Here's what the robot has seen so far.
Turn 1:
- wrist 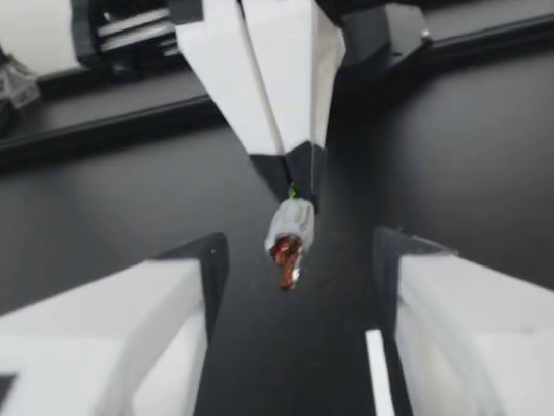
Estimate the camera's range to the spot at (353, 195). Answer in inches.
The distance from the camera to the spot at (353, 195) is 19.9 inches.

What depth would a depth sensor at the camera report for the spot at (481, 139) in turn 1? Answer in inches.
Looking through the camera, the spot at (481, 139) in turn 1 is about 20.3 inches away.

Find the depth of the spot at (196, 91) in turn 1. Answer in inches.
Looking through the camera, the spot at (196, 91) in turn 1 is about 29.0 inches away.

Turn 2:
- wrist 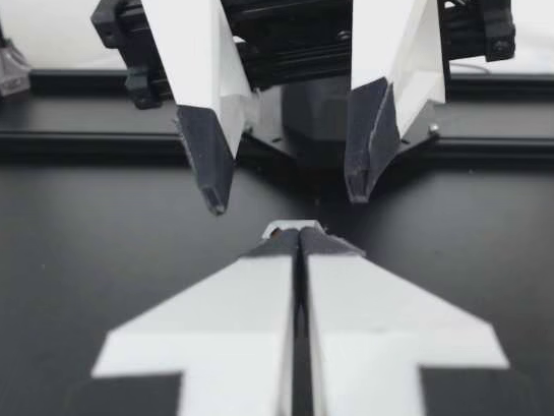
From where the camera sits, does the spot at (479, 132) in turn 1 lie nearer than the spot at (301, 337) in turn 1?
no

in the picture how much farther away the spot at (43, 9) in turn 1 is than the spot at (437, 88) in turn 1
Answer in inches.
From the viewpoint, the spot at (43, 9) in turn 1 is farther than the spot at (437, 88) in turn 1 by approximately 11.1 inches.

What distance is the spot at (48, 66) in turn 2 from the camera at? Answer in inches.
Seen from the camera, the spot at (48, 66) in turn 2 lies at a depth of 34.6 inches.

